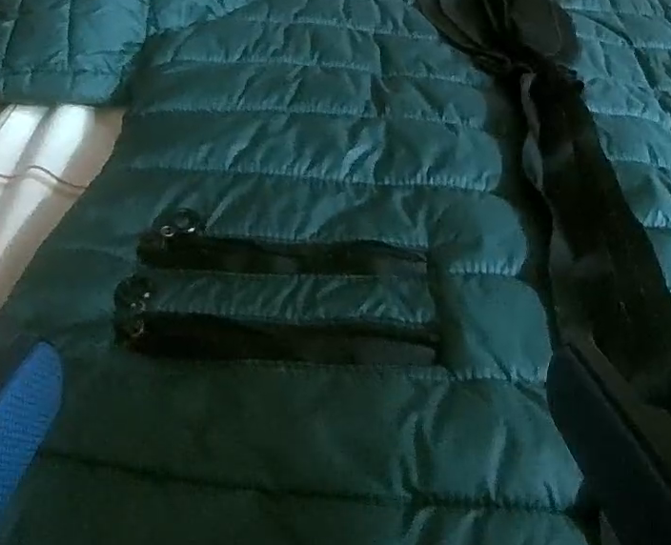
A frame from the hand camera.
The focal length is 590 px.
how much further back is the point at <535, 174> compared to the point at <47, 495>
11.1 centimeters

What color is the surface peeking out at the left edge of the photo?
Whitish

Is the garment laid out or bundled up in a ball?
Laid out

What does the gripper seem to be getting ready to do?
Handle a quilted garment

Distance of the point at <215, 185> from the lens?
24.1 centimeters

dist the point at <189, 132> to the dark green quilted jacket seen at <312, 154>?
5.9 centimeters

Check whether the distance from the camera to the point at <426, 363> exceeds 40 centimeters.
no

